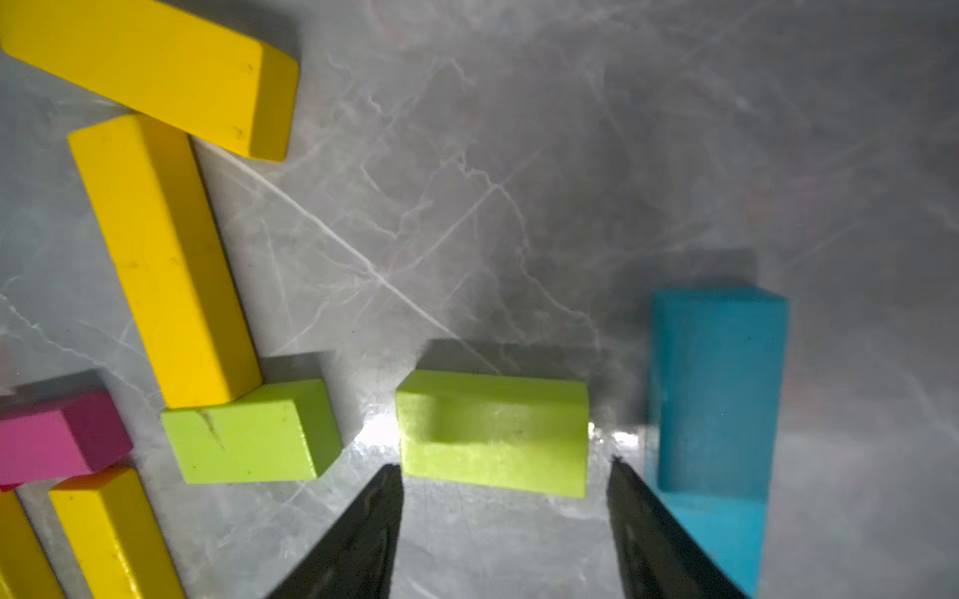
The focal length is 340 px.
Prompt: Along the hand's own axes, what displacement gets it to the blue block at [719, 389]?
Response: right 2.3 in, up 1.1 in, forward 0.3 in

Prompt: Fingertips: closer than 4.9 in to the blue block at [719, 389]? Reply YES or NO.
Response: YES

